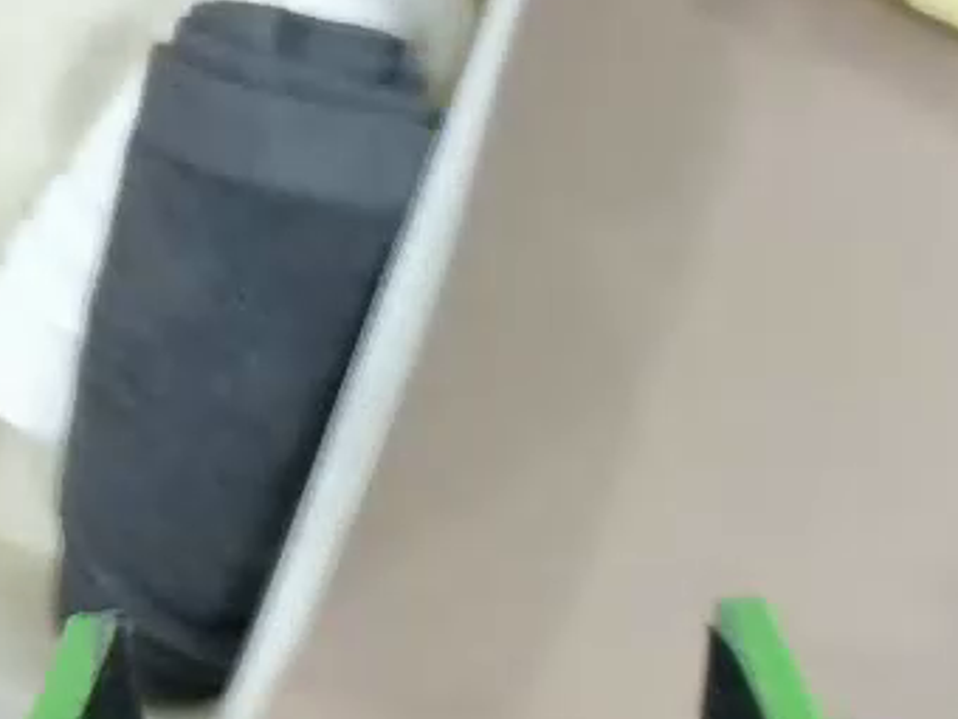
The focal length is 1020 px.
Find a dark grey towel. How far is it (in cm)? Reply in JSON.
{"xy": [271, 170], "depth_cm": 22.9}
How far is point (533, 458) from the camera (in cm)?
38.7
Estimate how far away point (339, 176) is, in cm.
23.5
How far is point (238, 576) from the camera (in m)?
0.270
